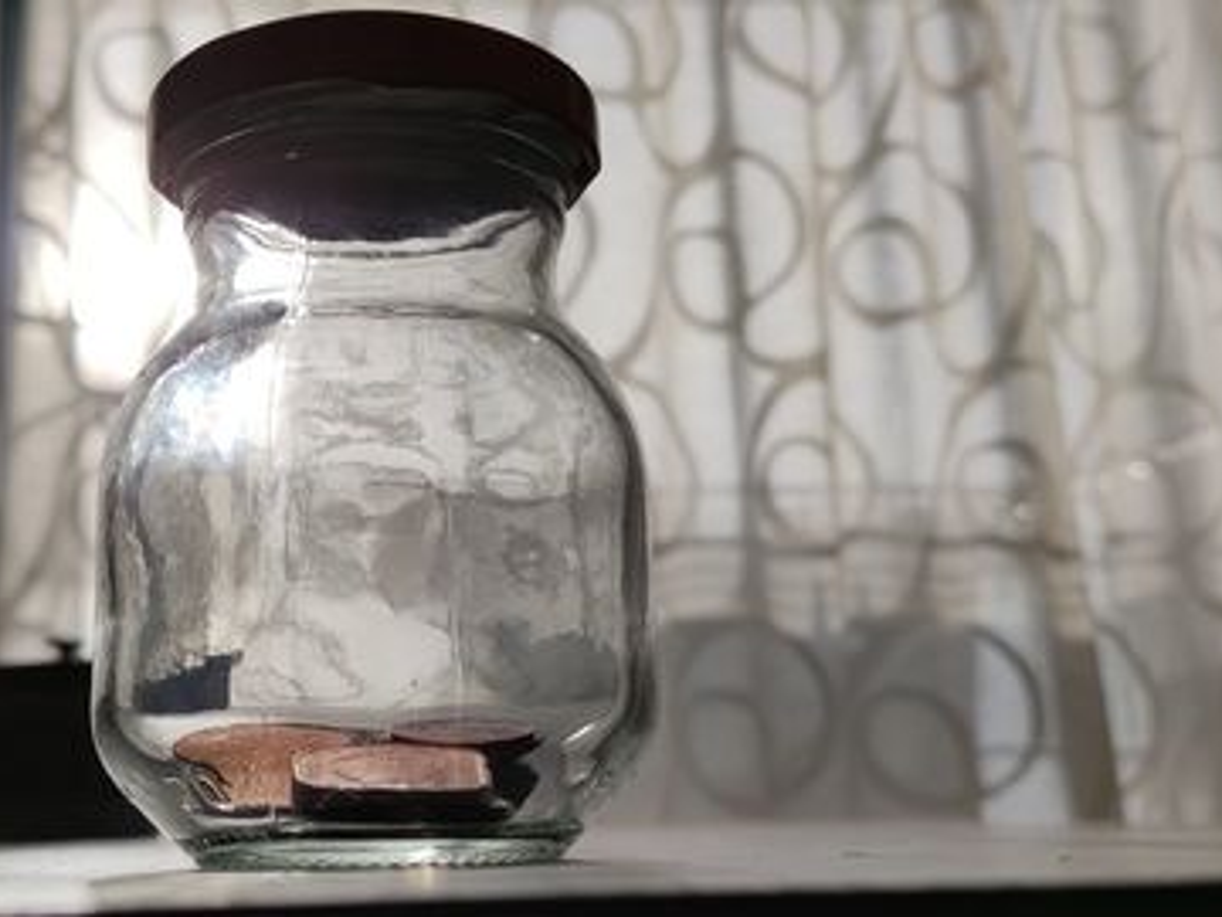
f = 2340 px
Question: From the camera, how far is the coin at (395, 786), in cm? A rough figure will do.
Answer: 23 cm.

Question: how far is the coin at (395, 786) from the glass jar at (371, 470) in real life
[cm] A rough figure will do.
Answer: 5 cm.

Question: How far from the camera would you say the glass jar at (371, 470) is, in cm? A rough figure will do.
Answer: 27 cm.

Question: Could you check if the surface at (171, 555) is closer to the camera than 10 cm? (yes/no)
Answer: No.

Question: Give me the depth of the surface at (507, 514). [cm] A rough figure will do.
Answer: 26 cm.

